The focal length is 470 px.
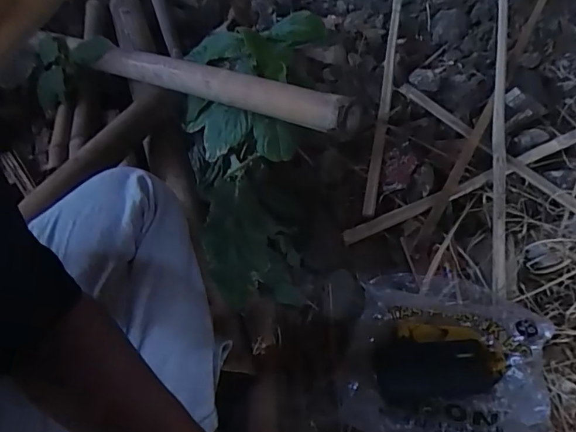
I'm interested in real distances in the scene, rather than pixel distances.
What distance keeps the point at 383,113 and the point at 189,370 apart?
2.351 feet

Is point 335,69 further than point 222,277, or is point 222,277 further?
point 335,69

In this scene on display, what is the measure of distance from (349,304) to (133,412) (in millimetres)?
490

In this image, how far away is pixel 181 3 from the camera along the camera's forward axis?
1.213 meters

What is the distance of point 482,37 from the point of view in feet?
3.759

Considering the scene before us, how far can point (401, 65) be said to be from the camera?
112.1 centimetres

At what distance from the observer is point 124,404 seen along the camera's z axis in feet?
1.195

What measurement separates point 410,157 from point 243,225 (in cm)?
42.3

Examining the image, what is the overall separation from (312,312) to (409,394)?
0.190 metres

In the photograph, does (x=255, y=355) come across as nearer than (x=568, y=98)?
Yes

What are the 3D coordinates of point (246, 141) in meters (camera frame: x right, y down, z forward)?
(-0.067, -0.119, 0.749)

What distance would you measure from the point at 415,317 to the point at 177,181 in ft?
1.448

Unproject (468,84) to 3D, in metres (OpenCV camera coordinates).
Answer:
(0.411, -0.301, 1.062)

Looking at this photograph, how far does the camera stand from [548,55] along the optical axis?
3.574 ft

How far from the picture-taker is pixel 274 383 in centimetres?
65.2

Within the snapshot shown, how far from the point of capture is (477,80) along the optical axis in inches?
41.63

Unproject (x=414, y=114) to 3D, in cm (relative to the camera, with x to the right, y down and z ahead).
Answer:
(27.8, -22.3, 102.3)

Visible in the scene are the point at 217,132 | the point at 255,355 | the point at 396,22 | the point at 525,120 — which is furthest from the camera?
the point at 396,22

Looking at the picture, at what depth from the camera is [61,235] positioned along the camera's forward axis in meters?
0.542

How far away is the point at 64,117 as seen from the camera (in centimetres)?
88.9

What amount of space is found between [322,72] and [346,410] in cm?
77.7

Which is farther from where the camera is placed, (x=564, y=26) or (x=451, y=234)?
(x=564, y=26)

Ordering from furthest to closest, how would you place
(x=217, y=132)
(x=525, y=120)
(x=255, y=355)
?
(x=525, y=120)
(x=217, y=132)
(x=255, y=355)
